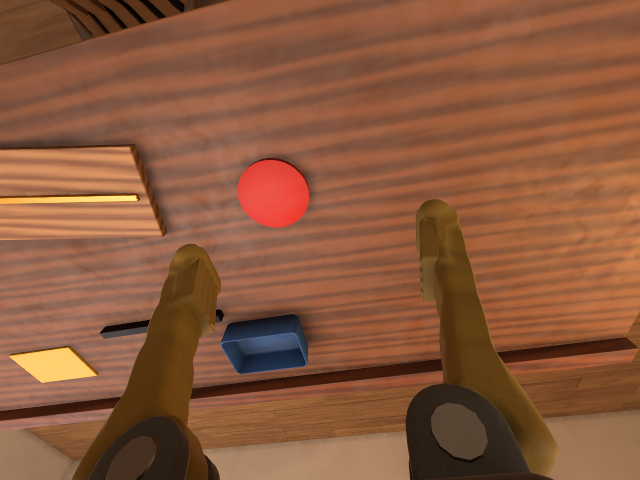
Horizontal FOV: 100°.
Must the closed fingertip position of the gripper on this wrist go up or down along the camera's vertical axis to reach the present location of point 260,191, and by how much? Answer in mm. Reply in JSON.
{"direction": "up", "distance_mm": 63}

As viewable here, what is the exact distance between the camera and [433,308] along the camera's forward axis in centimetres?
45.2

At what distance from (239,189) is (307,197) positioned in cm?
8.5

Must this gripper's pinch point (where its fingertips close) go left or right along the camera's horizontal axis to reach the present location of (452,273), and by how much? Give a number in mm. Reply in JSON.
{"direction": "right", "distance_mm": 46}

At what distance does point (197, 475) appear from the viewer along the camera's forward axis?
0.060 meters

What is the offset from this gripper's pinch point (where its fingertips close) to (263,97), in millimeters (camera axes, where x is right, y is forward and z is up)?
(-57, 157, 158)

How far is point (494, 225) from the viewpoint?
37.1 cm

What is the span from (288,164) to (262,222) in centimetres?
8.6

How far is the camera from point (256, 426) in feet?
7.277

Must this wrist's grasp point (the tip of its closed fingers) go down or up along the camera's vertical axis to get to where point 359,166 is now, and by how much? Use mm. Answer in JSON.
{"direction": "up", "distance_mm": 93}

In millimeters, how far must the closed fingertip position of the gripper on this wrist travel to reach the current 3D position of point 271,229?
249

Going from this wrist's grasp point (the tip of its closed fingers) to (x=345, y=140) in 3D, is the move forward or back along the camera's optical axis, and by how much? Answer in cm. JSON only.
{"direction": "forward", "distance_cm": 17.9}

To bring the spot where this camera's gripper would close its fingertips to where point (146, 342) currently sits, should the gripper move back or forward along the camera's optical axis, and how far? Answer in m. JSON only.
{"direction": "back", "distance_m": 0.048}

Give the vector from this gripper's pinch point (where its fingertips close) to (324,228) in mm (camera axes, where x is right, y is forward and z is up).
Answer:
(11, 239, 19)

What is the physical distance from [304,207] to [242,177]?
0.084 metres

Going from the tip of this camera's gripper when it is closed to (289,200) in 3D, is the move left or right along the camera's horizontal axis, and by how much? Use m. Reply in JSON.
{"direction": "left", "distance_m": 0.034}

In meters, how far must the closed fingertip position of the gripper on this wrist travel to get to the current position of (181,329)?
0.067

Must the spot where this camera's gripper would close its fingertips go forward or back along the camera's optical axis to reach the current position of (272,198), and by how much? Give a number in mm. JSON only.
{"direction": "forward", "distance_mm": 200}

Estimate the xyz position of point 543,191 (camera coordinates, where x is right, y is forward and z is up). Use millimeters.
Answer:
(286, 345, 62)

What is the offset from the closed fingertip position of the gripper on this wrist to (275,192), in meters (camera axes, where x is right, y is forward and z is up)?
(-0.050, 0.195, 0.061)
